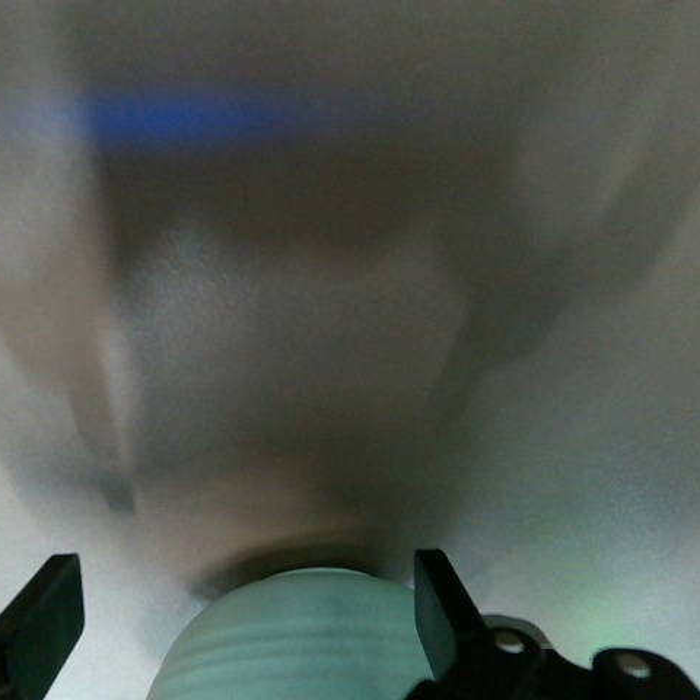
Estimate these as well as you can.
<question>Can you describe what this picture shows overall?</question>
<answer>Two dark gripper jaws reach in from the bottom corners, with a rounded, pale green ridged object between them. Behind them is a very blurry greyish-brown surface with soft shadows and lighter patches, and a streak of colour runs across its upper left.</answer>
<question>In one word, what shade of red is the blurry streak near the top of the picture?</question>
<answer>Blue</answer>
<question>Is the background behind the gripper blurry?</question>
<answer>Yes, everything behind the gripper looks out of focus.</answer>
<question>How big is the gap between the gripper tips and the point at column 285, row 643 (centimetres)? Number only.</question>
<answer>2.5</answer>
